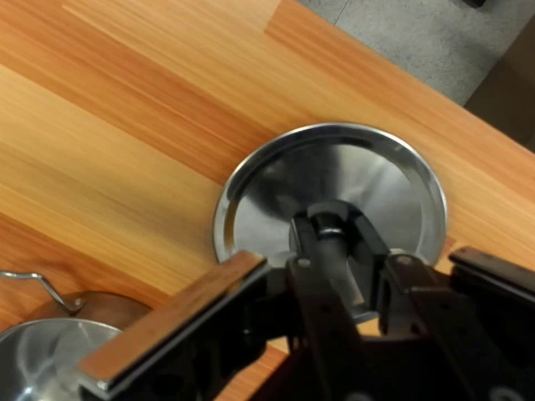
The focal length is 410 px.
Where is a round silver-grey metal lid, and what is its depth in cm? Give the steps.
Location: (355, 172)
Edge pixels: (221, 195), (443, 192)
Apparent size = sqrt((443 - 221)**2 + (195 - 192)**2) = 222 px
Actual size ~ 9.0 cm
Depth = focal length * actual size / apparent size = 410 * 9.0 / 222 = 16.6 cm
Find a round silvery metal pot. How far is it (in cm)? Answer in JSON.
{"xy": [29, 357], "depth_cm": 16.7}
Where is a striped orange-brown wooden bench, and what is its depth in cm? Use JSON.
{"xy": [93, 133], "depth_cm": 16.4}
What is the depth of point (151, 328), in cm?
9.5
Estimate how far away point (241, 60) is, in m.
0.154
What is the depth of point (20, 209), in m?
0.175
